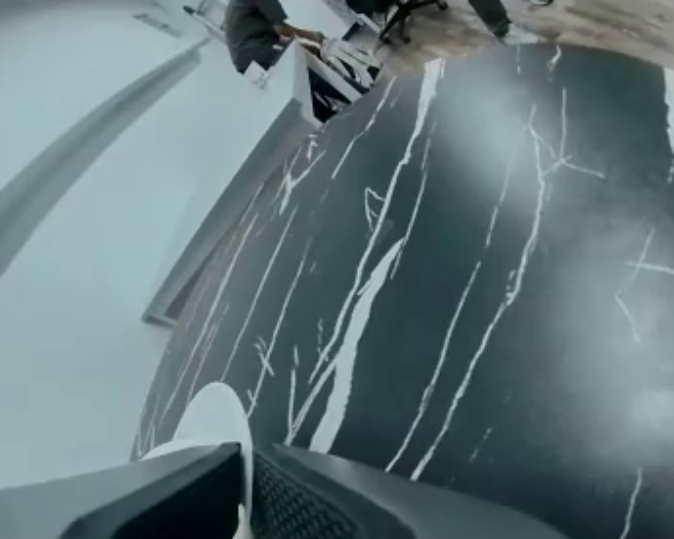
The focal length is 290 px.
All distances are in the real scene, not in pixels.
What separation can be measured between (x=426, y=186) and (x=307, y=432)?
176mm

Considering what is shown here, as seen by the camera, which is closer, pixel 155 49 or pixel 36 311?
pixel 36 311

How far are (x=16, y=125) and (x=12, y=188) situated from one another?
39.4 centimetres

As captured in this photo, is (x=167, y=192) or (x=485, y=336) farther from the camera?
(x=167, y=192)

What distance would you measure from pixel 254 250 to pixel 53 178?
1.37 meters

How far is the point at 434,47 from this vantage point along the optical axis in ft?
5.72

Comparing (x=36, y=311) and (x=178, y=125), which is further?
(x=178, y=125)

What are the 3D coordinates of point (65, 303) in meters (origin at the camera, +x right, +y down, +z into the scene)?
(-0.981, 0.112, 0.788)

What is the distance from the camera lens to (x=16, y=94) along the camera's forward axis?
84.1 cm

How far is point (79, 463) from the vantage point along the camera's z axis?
0.58m

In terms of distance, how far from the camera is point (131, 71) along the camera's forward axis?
1.59 meters

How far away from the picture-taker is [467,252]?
0.515ft

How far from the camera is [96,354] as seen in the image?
31.50 inches

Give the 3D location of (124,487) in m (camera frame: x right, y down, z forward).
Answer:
(-0.049, 0.055, 0.049)

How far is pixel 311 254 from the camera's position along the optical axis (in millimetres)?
272

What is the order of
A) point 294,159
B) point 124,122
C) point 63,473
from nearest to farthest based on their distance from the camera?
1. point 294,159
2. point 63,473
3. point 124,122

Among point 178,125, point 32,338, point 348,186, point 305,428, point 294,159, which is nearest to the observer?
point 305,428

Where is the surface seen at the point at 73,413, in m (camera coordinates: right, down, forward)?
(-0.830, 0.471, 0.645)

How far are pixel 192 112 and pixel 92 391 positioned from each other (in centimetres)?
216.9

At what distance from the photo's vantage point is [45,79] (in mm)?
1021

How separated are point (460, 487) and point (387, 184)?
0.657 feet

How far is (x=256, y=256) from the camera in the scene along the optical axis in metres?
0.38

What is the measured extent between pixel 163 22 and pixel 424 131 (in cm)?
397.6
